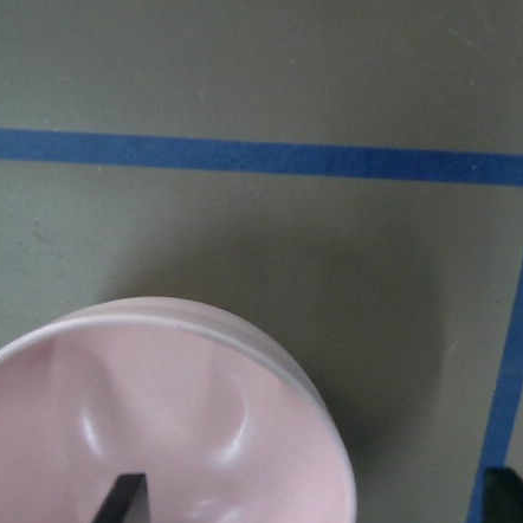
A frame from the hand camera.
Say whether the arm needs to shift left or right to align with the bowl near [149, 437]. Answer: Left.
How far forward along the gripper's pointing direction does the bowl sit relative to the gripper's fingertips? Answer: 4.8 centimeters.
